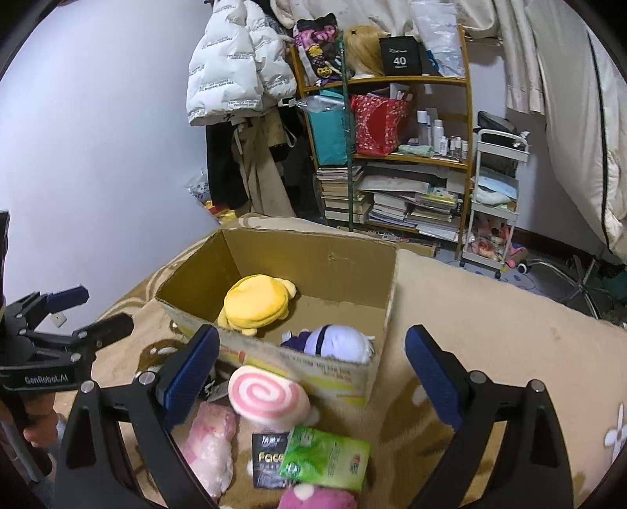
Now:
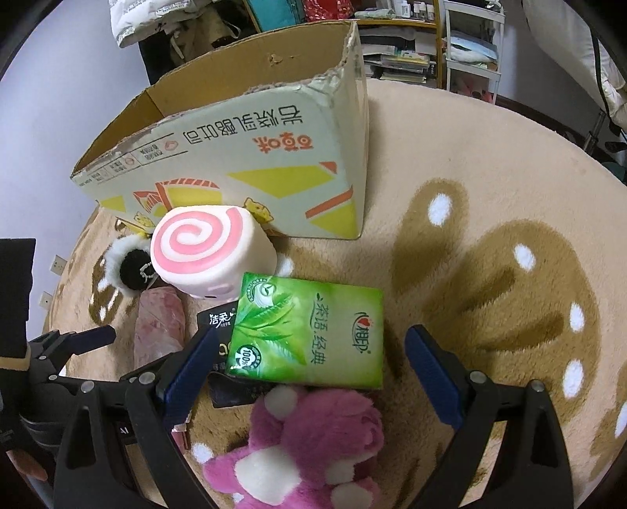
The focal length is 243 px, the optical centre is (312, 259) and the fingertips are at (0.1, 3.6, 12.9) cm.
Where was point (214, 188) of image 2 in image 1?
[283, 370]
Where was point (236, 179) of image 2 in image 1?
[300, 374]
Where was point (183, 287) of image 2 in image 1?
[251, 420]
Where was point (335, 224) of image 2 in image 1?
[351, 402]
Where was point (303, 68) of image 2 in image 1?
[354, 274]
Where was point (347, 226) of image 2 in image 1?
[358, 404]
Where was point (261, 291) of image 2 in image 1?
[305, 437]
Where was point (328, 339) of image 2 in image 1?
[337, 465]
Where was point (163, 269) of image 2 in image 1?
[238, 406]
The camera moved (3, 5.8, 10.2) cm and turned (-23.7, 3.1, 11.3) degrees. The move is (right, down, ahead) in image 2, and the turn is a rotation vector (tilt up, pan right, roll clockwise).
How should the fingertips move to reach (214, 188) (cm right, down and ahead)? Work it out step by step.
Match in image 1: (283, 370)
Lens distortion: too large to triangulate
Estimated depth ≈ 12.7 cm
Right of the camera ≈ -5.7 cm
Down from the camera ≈ -4.1 cm
Offset = (right, down, depth) − fingertips = (-5.7, -4.1, 12.7) − (0.1, 3.6, 12.9) = (-5.8, -7.7, -0.2) cm
Would the fingertips close on that exact spot? no
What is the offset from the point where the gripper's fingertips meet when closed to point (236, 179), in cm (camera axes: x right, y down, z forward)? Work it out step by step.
Match in image 1: (300, 374)
Lens distortion: too large to triangulate
Estimated depth ≈ 11.8 cm
Right of the camera ≈ -4.0 cm
Down from the camera ≈ -4.2 cm
Offset = (right, down, depth) − fingertips = (-4.0, -4.2, 11.8) − (0.1, 3.6, 12.9) = (-4.1, -7.8, -1.1) cm
Would the fingertips close on that exact spot? no
